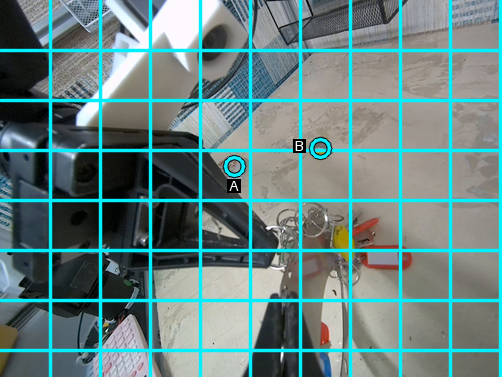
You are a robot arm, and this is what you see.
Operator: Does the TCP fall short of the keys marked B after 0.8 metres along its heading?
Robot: No.
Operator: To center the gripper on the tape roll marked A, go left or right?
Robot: Left.
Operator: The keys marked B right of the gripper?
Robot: Yes.
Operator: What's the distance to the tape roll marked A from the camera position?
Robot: Approximately 0.462 metres.
